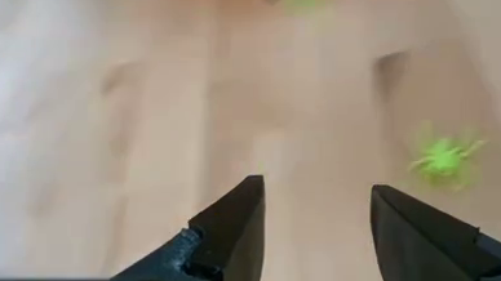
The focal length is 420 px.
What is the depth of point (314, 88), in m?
0.218
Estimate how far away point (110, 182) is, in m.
0.229
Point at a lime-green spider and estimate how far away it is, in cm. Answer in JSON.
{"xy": [447, 151], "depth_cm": 17.4}
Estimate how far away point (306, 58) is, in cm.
23.1
